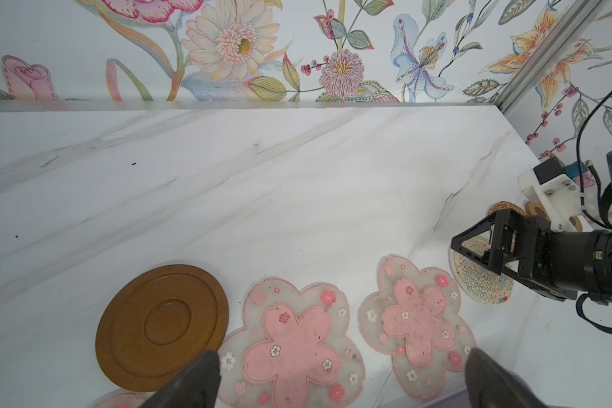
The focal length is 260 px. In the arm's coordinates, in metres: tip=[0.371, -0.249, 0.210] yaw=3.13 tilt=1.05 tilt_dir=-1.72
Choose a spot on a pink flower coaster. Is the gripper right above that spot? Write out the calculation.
Pink flower coaster: pixel (294, 353)
Going straight down, the gripper lands at: (293, 385)
Offset right in the image ≈ -0.001 m
Offset up in the image ≈ 0.027 m
Image right, in the arm's axes = (cos(yaw), sin(yaw)) = (cos(3.13), sin(3.13)) = (-1.000, 0.012)
Image up, in the arm's axes = (-sin(yaw), cos(yaw)) = (-0.012, -1.000)
Move = offset right * image right + offset up * image up = -0.001 * (-1.000, 0.012) + 0.027 * (-0.012, -1.000) = (0.001, -0.027) m
Target = tip + move = (0.371, -0.249) + (0.001, -0.027) = (0.372, -0.276) m
Distance to move = sqrt(0.001^2 + (-0.027)^2) = 0.027 m
Lined up (within 0.02 m)? 0.027 >= 0.02, so no
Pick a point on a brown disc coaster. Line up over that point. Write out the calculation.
Brown disc coaster: pixel (162, 328)
Going straight down, the gripper lands at: (293, 385)
Offset right in the image ≈ -0.131 m
Offset up in the image ≈ 0.044 m
Image right, in the arm's axes = (cos(yaw), sin(yaw)) = (cos(3.13), sin(3.13)) = (-1.000, 0.012)
Image up, in the arm's axes = (-sin(yaw), cos(yaw)) = (-0.012, -1.000)
Move = offset right * image right + offset up * image up = -0.131 * (-1.000, 0.012) + 0.044 * (-0.012, -1.000) = (0.130, -0.046) m
Target = tip + move = (0.371, -0.249) + (0.130, -0.046) = (0.501, -0.295) m
Distance to move = sqrt(0.130^2 + (-0.046)^2) = 0.138 m
Lined up to begin with (within 0.02 m)? 0.138 >= 0.02, so no
